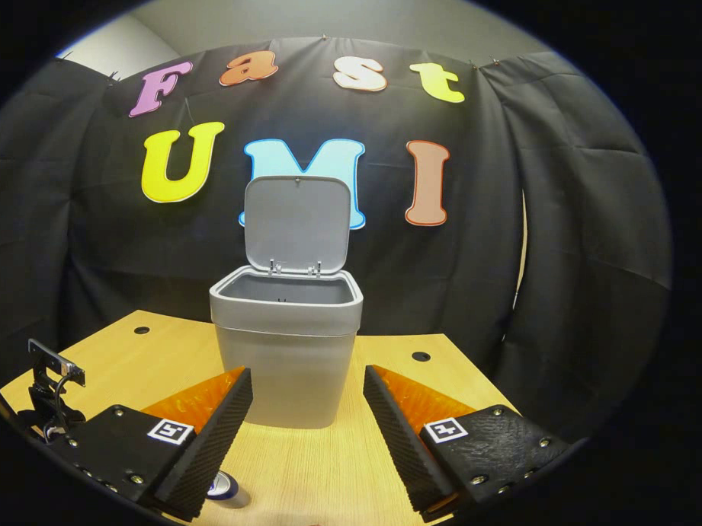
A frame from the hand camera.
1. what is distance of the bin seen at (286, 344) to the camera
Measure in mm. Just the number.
267
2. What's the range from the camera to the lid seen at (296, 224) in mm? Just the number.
423
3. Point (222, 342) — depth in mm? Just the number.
262
